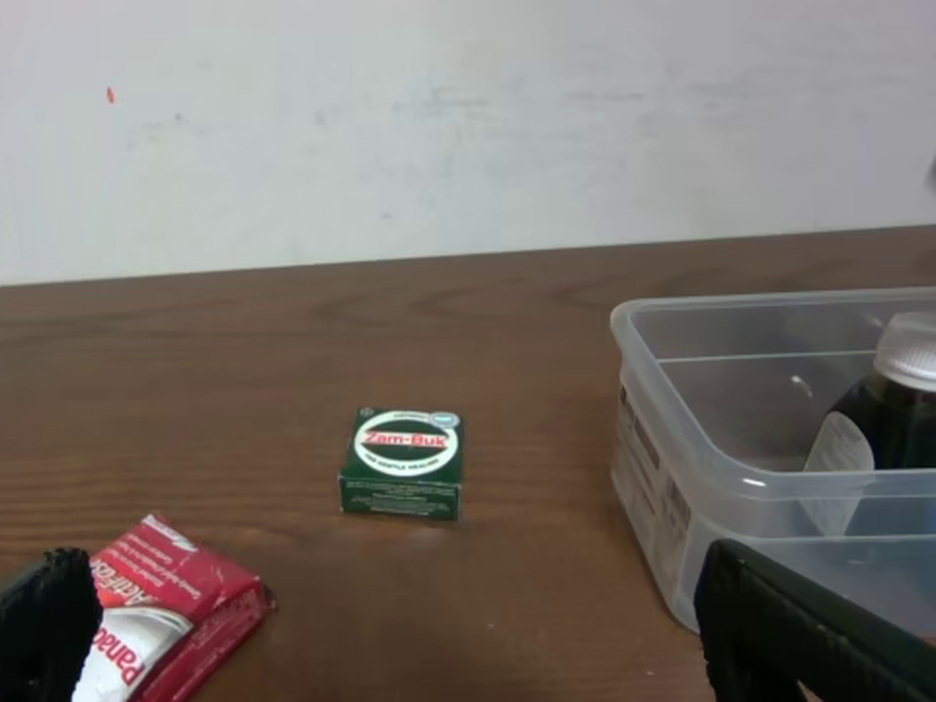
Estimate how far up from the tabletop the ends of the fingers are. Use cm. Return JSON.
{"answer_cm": 16.9}

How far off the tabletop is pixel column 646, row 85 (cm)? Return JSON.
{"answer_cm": 14.7}

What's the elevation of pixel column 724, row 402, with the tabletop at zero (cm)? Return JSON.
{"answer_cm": 3.9}

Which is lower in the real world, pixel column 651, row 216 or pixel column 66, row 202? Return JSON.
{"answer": "pixel column 651, row 216"}

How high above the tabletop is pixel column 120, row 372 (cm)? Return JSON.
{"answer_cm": 0.0}

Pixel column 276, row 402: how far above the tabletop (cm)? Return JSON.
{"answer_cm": 0.0}

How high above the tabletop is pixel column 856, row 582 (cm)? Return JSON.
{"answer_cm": 4.8}

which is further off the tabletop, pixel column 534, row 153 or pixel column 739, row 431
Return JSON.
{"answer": "pixel column 534, row 153"}

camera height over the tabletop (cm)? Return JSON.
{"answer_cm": 24.8}

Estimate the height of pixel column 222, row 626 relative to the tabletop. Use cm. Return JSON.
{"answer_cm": 2.2}

